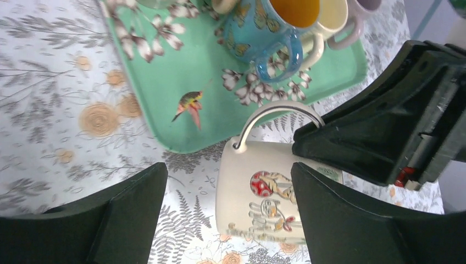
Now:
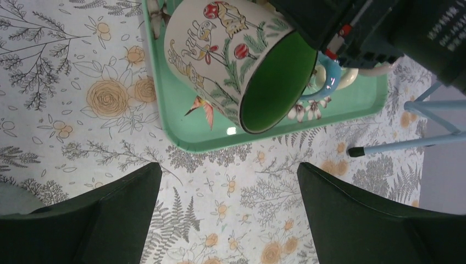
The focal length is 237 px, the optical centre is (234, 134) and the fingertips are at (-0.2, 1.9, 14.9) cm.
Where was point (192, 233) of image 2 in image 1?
[204, 231]
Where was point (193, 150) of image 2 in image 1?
[186, 150]
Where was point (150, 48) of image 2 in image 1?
[127, 68]
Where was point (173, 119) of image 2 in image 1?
[162, 126]
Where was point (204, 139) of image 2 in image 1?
[194, 139]
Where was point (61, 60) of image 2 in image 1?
[52, 95]
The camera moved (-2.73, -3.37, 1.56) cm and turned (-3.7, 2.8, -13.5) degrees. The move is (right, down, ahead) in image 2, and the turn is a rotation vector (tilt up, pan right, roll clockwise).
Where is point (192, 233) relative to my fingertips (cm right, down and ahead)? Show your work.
In image 1: (204, 231)
Lens distortion: small
With the camera's turn undone = (204, 231) rotated by (3.7, -2.8, 13.5) degrees = (173, 204)
Shift in y = 204 - 233 = -29 px
Pixels from centre = 204 - 134 = 70 px
Depth = (focal length * move down - pixels from centre * move ahead) / shift = (237 * (-3.37) - 70 * 1.56) / (-29) = (-798.69 - 109.2) / (-29) = -907.89 / (-29) = 31.3 cm
Right of the camera = (x - centre x) * depth / focal length = (192 - 234) * 31.3 / 237 = -5.5 cm
Down from the camera = (y - centre y) * depth / focal length = (233 - 134) * 31.3 / 237 = 13.1 cm
From the fingertips = (right, down, depth) - fingertips = (-5.5, 13.1, 31.3) - (-0.2, 1.9, 14.9) = (-5.3, 11.2, 16.4) cm
If I closed now, would that point be between the fingertips? no
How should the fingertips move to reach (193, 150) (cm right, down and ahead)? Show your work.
In image 1: (186, 150)
Lens distortion: small
With the camera's turn undone = (186, 150) rotated by (3.7, -2.8, 13.5) degrees = (173, 122)
Shift in y = 122 - 150 = -28 px
Pixels from centre = 122 - 134 = -12 px
Depth = (focal length * move down - pixels from centre * move ahead) / shift = (237 * (-3.37) - (-12) * 1.56) / (-28) = (-798.69 - (-18.72)) / (-28) = -779.97 / (-28) = 27.9 cm
Right of the camera = (x - centre x) * depth / focal length = (193 - 234) * 27.9 / 237 = -4.8 cm
Down from the camera = (y - centre y) * depth / focal length = (150 - 134) * 27.9 / 237 = 1.9 cm
From the fingertips = (right, down, depth) - fingertips = (-4.8, 1.9, 27.9) - (-0.2, 1.9, 14.9) = (-4.6, 0.0, 13.0) cm
If I closed now, would that point be between the fingertips? no
